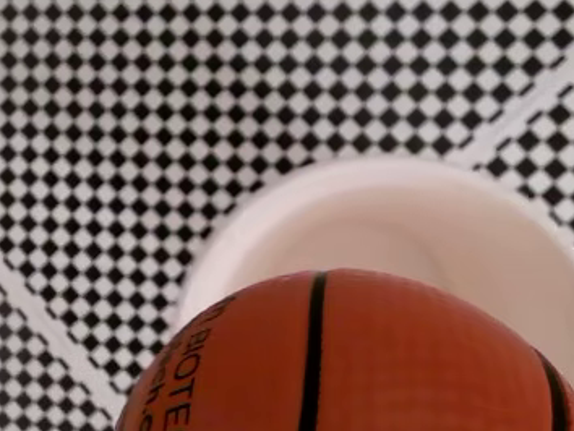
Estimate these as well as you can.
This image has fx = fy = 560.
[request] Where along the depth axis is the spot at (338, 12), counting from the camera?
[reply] 0.201 metres
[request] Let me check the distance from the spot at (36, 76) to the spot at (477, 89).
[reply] 0.160 metres
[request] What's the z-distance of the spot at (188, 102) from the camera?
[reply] 0.206 metres
